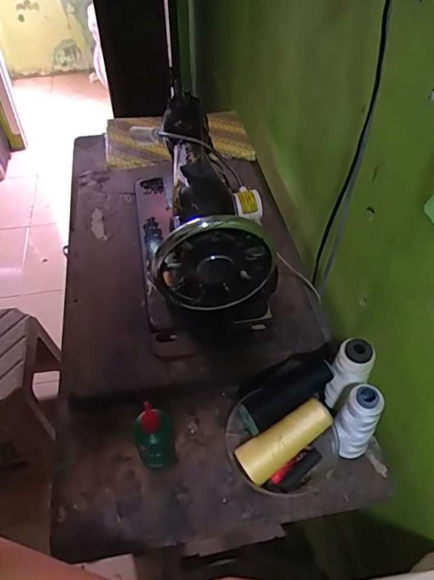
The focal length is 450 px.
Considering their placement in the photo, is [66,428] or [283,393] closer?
[283,393]

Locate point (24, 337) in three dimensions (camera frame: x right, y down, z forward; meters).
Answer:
(-0.459, 0.113, 1.083)

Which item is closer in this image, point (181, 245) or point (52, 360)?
point (181, 245)

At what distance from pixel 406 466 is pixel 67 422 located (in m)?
0.434

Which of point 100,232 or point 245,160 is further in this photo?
point 245,160

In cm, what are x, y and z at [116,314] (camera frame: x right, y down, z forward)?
(-14.7, 3.6, 66.6)

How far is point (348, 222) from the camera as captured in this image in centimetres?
63.3

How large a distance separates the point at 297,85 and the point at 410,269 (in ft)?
1.641

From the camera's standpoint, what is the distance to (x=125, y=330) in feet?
2.111

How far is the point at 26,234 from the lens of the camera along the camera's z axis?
2.084 m

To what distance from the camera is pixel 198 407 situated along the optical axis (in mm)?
586

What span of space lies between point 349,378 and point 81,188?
62.0 centimetres

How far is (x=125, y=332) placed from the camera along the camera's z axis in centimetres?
64.2

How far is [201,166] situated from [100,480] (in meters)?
0.393

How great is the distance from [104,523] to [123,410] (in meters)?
0.131

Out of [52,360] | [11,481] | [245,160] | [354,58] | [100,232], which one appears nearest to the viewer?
[354,58]

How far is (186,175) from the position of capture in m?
0.568

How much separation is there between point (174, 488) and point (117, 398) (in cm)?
13.3

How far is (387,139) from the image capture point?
0.523 meters

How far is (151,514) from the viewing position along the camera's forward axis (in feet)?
1.648

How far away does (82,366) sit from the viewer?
1.993 ft

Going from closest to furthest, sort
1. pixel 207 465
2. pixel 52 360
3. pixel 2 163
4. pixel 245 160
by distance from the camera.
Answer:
pixel 207 465 → pixel 245 160 → pixel 52 360 → pixel 2 163

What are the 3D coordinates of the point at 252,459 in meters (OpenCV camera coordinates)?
(0.039, 0.183, 0.494)
